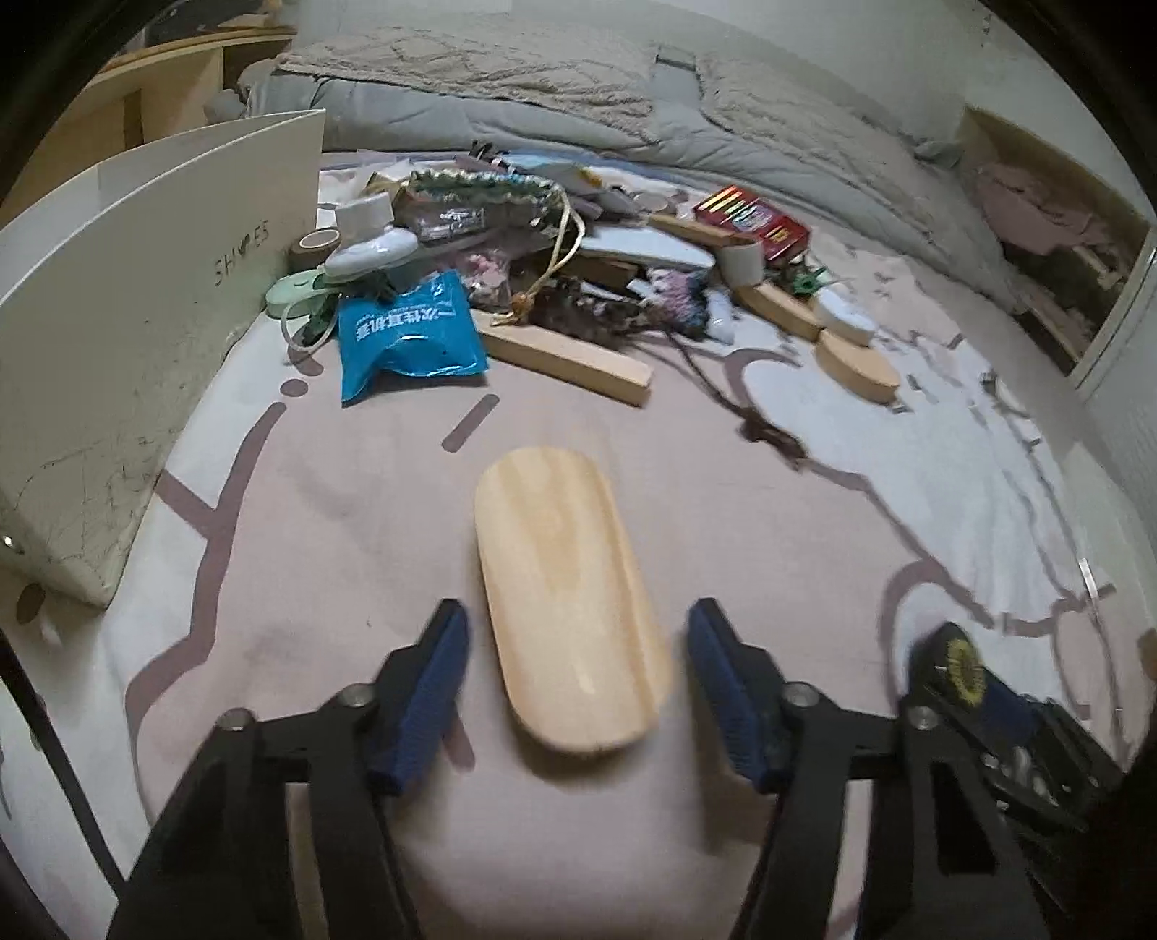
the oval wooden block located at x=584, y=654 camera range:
9.4 cm
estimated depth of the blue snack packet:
17.3 cm
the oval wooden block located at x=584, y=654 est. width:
3.8 cm
